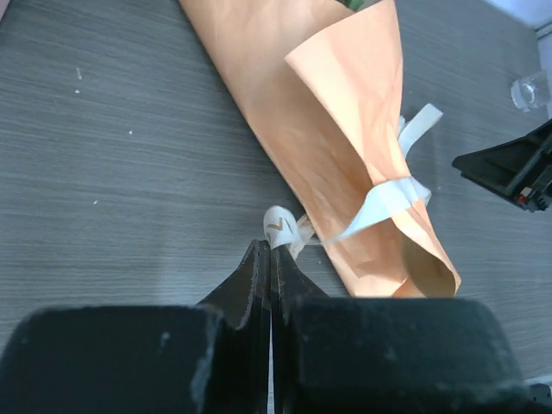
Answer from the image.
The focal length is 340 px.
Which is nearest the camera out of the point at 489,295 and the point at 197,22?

the point at 197,22

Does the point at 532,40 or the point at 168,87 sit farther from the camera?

the point at 532,40

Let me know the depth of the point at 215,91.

35.8 cm

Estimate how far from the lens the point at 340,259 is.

37.0 cm

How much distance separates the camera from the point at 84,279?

27.7 cm

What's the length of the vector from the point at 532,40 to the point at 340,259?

74.4 cm

